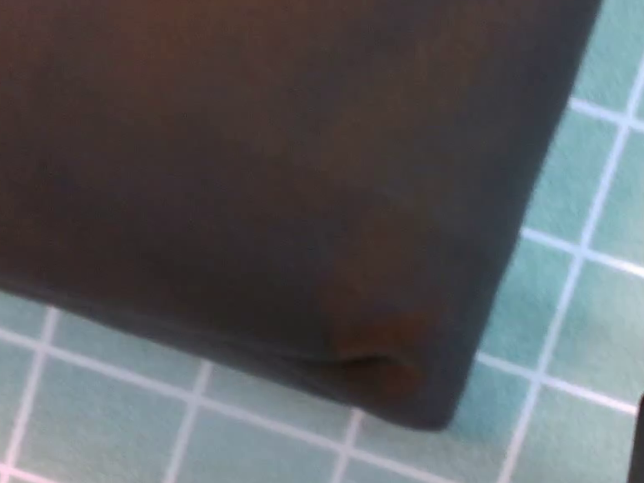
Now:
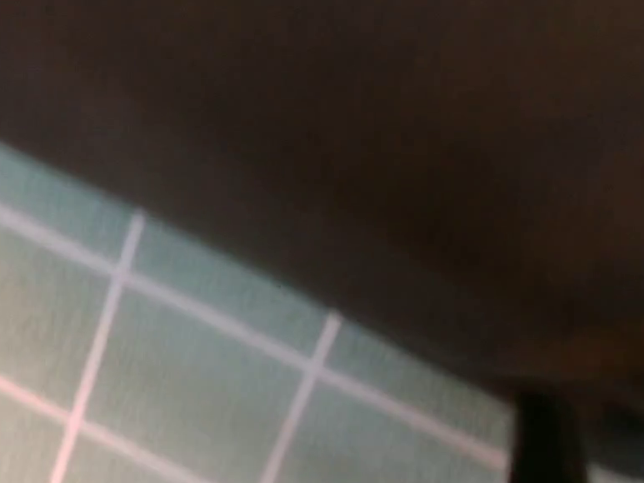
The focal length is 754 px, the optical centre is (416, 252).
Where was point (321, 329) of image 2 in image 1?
[198, 370]
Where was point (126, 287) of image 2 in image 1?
[48, 356]
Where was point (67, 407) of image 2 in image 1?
[1, 459]
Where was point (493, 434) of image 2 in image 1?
[327, 428]
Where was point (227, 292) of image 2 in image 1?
[127, 351]
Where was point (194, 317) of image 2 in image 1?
[102, 373]
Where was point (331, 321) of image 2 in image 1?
[205, 363]
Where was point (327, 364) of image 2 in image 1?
[206, 394]
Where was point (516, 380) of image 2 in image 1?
[339, 384]
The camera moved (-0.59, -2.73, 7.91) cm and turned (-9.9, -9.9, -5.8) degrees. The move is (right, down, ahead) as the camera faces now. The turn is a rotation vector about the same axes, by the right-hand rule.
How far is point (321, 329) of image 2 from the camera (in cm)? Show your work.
Same point in image 1: (198, 370)
Lens distortion: small
Without the rotation = (198, 370) rotated by (9.9, 9.9, 5.8) degrees = (331, 222)
Parallax in y = 222 - 329 = -107 px
Pixels from centre = 222 - 252 = -30 px
Depth = (focal length * move down - pixels from centre * move ahead) / parallax = (754 * (-2.73) - (-30) * 7.91) / (-107) = (-2058.42 - (-237.3)) / (-107) = -1821.12 / (-107) = 17.0 cm
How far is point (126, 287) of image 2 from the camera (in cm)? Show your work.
Same point in image 1: (48, 356)
Lens distortion: small
Without the rotation = (48, 356) rotated by (9.9, 9.9, 5.8) degrees = (198, 194)
Parallax in y = 194 - 287 = -93 px
Pixels from centre = 194 - 252 = -58 px
Depth = (focal length * move down - pixels from centre * move ahead) / parallax = (754 * (-2.73) - (-58) * 7.91) / (-93) = (-2058.42 - (-458.78)) / (-93) = -1599.64 / (-93) = 17.2 cm
